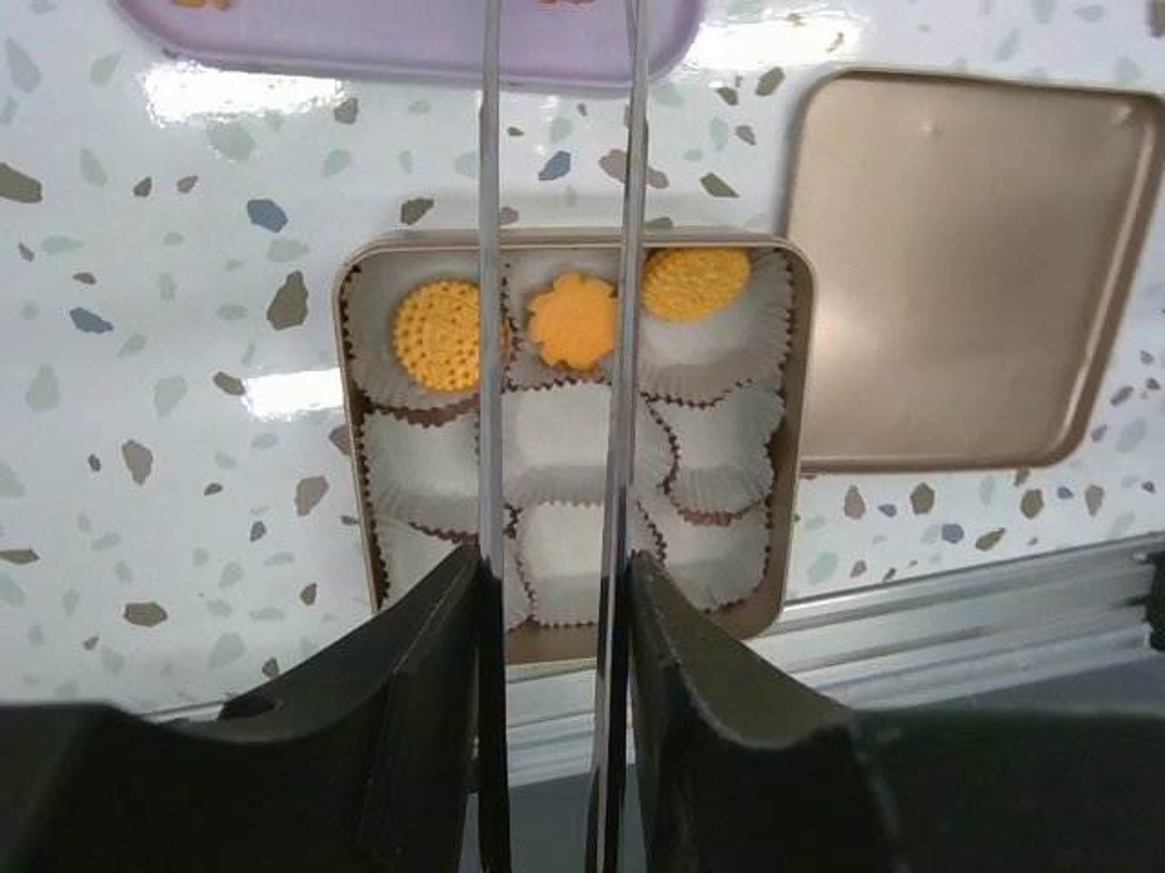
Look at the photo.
To swap the places of the round orange cookie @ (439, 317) and the lid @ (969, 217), which way in the image must the round orange cookie move, right or left? Answer: right
From the camera's angle, does the lid head right if it's pushed at the round orange cookie? Answer: no
